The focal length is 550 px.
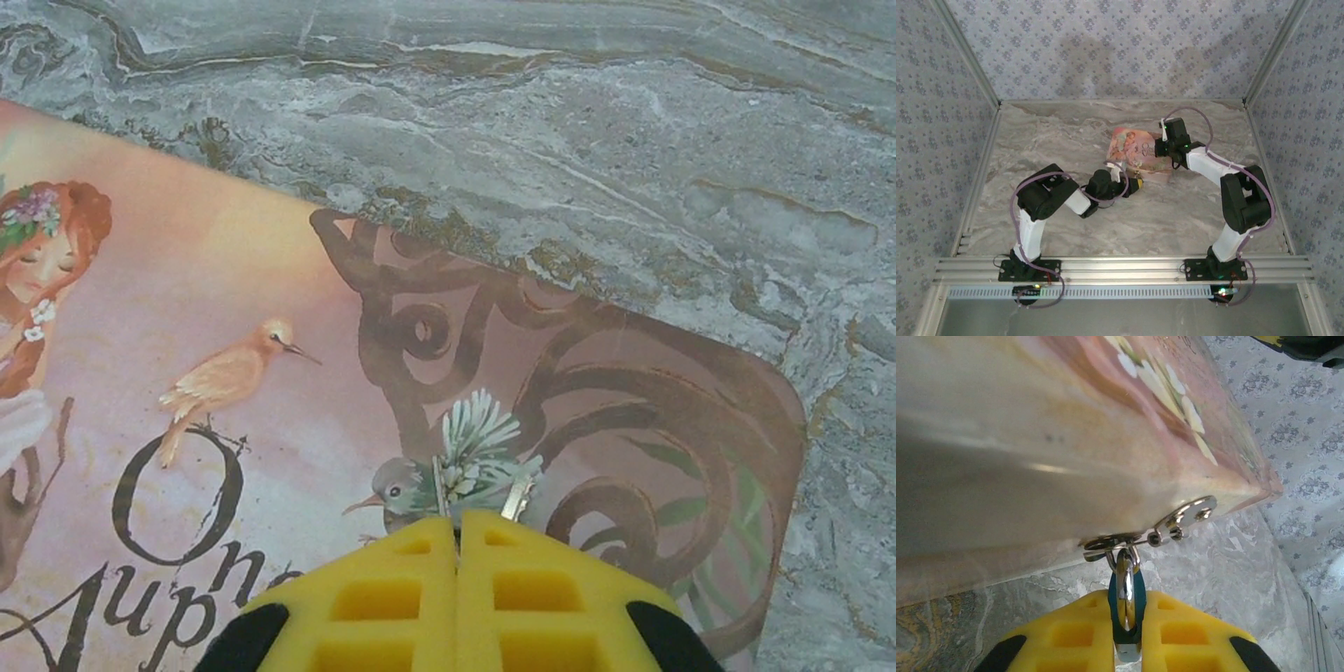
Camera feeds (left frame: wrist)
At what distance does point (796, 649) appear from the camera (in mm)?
162

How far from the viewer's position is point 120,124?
250mm

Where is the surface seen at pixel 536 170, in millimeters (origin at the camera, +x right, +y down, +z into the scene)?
(35, -67, 223)

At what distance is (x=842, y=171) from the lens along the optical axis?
210 mm

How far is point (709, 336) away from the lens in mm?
195

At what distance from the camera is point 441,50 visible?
24.7 centimetres

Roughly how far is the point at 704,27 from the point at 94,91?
11.11 inches

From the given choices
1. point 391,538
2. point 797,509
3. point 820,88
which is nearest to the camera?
point 391,538

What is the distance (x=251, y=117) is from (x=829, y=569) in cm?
28.0

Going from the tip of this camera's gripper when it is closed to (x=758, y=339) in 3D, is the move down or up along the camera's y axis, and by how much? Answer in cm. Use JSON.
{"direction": "up", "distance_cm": 3.4}

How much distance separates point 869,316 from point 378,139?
200 mm

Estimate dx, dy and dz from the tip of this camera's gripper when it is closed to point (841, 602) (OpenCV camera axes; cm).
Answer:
(11.8, 4.6, 7.2)

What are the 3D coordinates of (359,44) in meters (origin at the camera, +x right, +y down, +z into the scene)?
(-0.043, -0.136, 0.253)

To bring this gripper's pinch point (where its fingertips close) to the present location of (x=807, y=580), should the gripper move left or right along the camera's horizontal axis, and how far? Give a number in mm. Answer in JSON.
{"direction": "right", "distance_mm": 110}

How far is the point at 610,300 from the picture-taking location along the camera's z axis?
20.1 centimetres

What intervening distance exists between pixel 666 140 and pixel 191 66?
0.219 meters

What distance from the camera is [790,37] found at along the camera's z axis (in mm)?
232

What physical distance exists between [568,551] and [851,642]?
0.147 metres

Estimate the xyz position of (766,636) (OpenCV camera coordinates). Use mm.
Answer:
(96, 91, 164)

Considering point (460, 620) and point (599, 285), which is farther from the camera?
point (599, 285)

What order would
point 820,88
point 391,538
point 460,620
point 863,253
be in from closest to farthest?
point 460,620 < point 391,538 < point 863,253 < point 820,88

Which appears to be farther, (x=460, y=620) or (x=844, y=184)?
(x=844, y=184)

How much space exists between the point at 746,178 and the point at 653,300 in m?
0.066

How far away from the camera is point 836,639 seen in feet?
0.533

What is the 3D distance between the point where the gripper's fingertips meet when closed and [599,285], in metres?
0.135

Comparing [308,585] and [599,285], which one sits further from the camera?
[599,285]

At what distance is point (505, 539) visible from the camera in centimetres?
8.1
